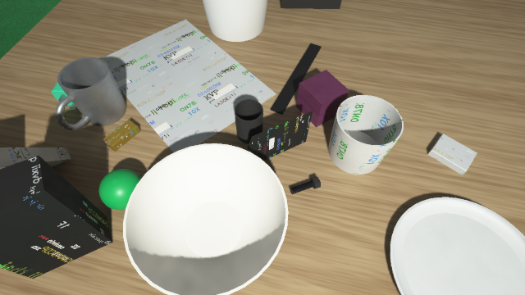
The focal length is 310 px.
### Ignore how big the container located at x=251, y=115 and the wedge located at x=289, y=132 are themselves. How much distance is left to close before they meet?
about 1.1 centimeters

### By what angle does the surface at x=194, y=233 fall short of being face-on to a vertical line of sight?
about 0 deg

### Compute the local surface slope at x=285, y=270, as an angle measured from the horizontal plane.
about 0 deg

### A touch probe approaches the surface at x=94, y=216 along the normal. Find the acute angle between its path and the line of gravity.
about 90 deg

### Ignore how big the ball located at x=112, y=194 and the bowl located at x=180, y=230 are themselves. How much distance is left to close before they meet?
about 1.9 centimeters

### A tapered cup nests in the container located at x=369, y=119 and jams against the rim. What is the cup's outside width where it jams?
about 8.7 centimeters

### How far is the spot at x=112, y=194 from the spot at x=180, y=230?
about 9.8 centimeters

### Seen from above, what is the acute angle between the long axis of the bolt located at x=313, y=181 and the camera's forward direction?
about 68 deg

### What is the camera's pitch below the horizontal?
about 56 deg

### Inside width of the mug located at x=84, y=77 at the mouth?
about 6.6 centimeters

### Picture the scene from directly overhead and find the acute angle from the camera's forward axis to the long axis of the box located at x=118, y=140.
about 36 deg

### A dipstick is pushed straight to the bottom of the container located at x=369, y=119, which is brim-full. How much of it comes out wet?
about 7.8 centimeters

